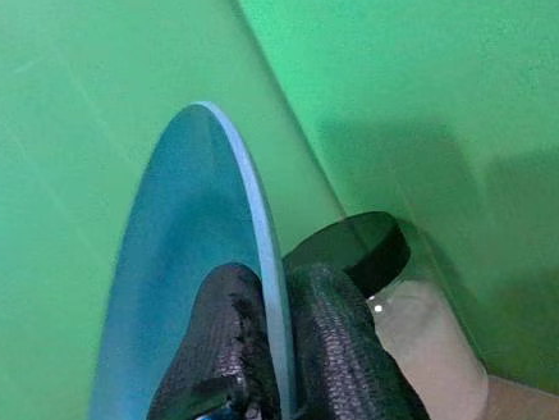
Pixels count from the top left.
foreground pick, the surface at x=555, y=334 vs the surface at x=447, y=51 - the surface at x=447, y=51
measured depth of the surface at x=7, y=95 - 38.8 centimetres
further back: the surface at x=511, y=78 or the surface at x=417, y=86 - the surface at x=417, y=86
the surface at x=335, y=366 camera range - 6.6 centimetres
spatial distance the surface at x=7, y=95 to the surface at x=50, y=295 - 15.9 centimetres
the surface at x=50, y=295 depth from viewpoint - 39.1 centimetres
